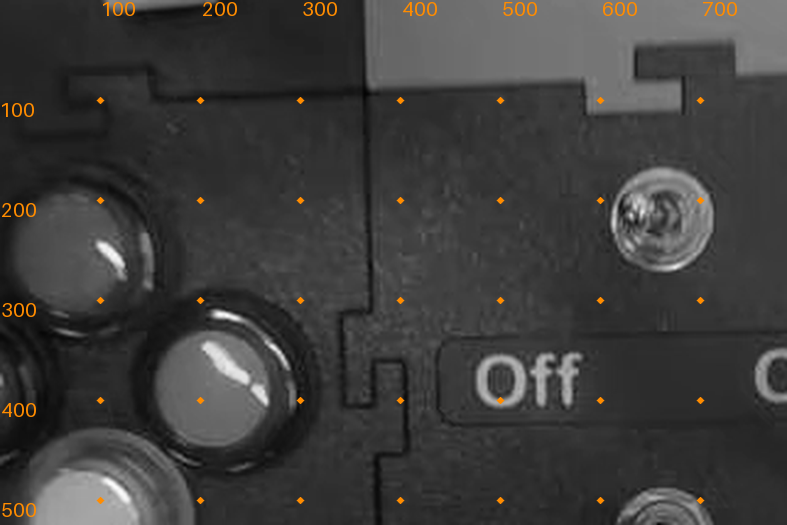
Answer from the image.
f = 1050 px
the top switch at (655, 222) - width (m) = 0.017
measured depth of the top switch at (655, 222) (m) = 0.174
